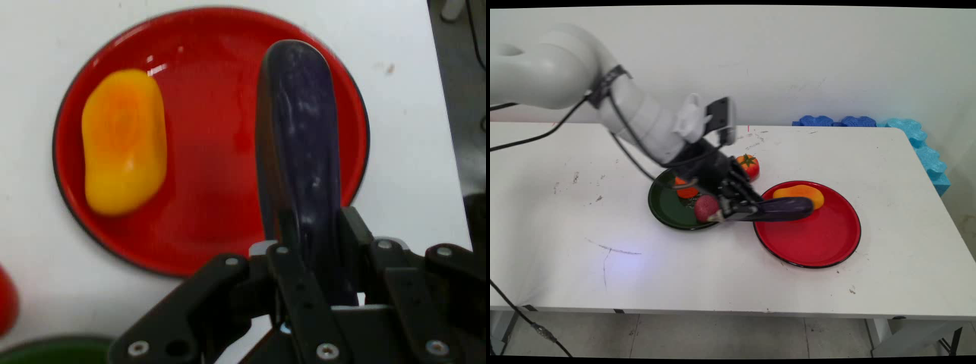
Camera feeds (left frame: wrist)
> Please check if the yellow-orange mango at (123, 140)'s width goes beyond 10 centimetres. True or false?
false
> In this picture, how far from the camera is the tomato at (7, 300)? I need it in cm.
~31.2 centimetres
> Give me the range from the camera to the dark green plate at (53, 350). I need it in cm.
~30.0 centimetres
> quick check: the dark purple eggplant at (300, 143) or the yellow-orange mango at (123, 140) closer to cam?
the dark purple eggplant
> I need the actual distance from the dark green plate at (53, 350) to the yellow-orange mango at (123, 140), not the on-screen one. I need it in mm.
~150 millimetres
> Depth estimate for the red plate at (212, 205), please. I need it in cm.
~37.0 centimetres
